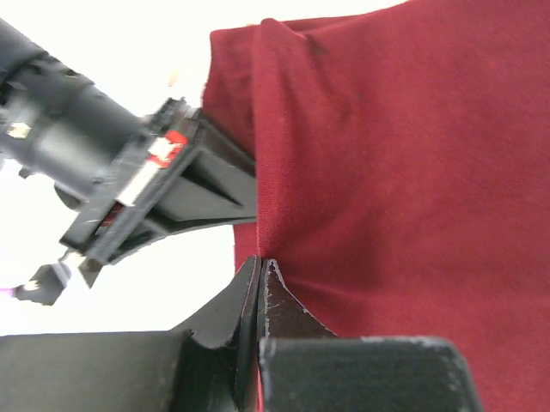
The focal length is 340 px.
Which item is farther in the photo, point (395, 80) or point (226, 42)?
point (226, 42)

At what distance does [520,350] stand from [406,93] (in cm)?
14.2

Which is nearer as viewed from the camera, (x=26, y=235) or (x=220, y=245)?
(x=220, y=245)

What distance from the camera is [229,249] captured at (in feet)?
0.82

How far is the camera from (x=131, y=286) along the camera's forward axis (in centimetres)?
28.8

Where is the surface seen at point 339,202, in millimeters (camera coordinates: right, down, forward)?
(31, -4, 178)

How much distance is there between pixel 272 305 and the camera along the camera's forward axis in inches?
3.57

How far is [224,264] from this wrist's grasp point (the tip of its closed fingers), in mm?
112

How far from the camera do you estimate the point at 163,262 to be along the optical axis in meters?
0.27

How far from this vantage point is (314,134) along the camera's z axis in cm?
17.7

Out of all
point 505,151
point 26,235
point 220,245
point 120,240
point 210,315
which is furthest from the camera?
point 26,235

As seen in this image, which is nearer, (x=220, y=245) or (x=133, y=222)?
(x=133, y=222)

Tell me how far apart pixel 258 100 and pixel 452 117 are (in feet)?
0.33

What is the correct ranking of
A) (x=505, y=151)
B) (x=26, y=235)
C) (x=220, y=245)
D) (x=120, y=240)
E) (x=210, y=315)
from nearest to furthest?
1. (x=210, y=315)
2. (x=505, y=151)
3. (x=120, y=240)
4. (x=220, y=245)
5. (x=26, y=235)

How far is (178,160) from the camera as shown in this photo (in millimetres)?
163

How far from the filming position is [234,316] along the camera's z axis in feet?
0.27

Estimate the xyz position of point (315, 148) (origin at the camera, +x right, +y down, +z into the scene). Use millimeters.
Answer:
(19, -32, 177)

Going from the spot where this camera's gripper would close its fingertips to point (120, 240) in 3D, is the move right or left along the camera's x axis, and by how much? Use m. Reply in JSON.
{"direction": "left", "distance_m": 0.080}

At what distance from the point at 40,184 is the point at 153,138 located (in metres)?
0.23

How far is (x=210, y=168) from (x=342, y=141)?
0.07m

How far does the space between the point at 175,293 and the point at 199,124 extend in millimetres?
154

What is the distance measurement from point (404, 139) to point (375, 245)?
5.7 cm

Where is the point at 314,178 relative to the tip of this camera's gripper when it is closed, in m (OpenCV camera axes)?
(0.026, -0.040, 0.027)

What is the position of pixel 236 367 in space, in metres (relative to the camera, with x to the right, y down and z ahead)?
(-0.007, 0.027, 0.056)

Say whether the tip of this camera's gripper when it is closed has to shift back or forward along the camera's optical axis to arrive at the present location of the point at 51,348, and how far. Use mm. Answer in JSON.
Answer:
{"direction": "back", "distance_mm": 116}

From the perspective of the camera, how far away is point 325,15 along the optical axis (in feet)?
0.68

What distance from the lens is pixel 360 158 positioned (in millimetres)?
179
